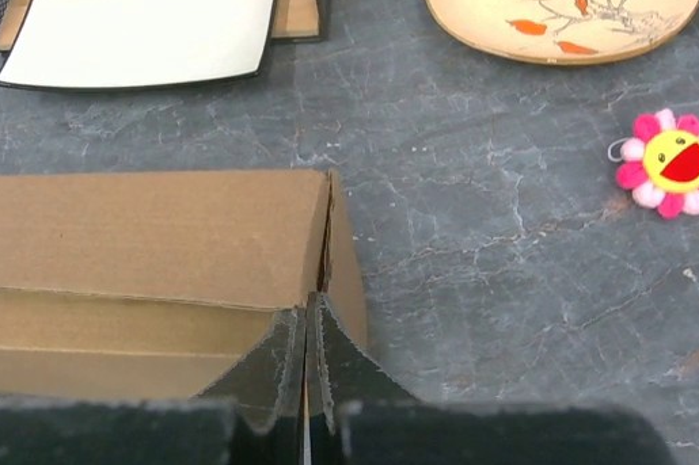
Should someone who says the flower toy appears left of the gripper in the wrist camera view be corrected?
Answer:
yes
To separate the flower toy from the gripper, is it good advice to move the flower toy toward the camera image's left?
Answer:
no
